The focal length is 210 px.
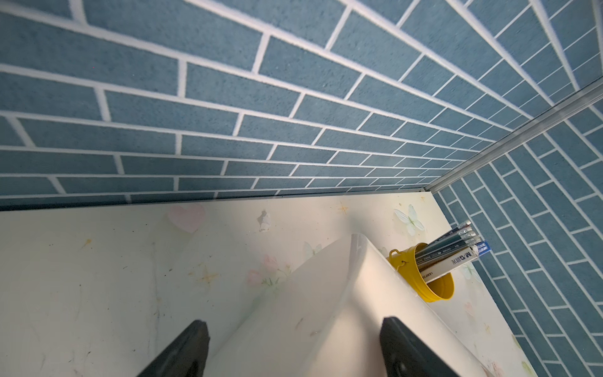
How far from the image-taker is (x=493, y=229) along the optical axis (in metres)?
0.666

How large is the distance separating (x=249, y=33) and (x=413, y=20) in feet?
0.538

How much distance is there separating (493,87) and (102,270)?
2.098 ft

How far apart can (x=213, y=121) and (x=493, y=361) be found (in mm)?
785

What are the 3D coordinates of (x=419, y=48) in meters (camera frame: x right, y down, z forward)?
(0.143, -0.165, 0.241)

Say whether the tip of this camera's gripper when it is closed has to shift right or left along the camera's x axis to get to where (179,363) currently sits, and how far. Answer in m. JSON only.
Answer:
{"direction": "left", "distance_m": 0.038}

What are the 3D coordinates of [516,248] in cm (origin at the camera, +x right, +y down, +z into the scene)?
(65.9, 12.9, 62.4)

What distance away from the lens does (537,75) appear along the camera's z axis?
0.374 meters

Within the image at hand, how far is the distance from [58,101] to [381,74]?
0.320 m

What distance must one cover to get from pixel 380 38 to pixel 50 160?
0.361m

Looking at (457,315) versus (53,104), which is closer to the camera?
(53,104)

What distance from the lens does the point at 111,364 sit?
0.740 feet

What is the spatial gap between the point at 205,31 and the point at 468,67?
1.124 feet

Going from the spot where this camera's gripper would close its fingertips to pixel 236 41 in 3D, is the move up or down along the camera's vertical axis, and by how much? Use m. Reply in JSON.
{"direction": "up", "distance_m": 0.177}

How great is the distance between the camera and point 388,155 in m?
0.453

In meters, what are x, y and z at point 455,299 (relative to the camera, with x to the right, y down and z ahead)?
(0.425, 0.238, 0.553)

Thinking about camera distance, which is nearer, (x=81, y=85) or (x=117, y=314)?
(x=81, y=85)

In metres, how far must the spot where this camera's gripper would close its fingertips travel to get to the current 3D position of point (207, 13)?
0.202

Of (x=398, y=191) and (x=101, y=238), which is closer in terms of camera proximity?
(x=101, y=238)

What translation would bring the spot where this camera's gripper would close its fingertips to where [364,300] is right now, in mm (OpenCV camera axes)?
(34, -6, 7)

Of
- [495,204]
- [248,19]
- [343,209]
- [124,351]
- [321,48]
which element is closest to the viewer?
[248,19]

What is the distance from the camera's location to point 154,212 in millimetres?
312

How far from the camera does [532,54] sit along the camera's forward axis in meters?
0.317

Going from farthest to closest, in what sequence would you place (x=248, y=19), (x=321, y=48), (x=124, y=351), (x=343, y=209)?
1. (x=343, y=209)
2. (x=124, y=351)
3. (x=321, y=48)
4. (x=248, y=19)

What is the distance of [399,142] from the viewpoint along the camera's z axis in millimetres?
420

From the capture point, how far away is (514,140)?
1.941 feet

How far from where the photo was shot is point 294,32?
186 millimetres
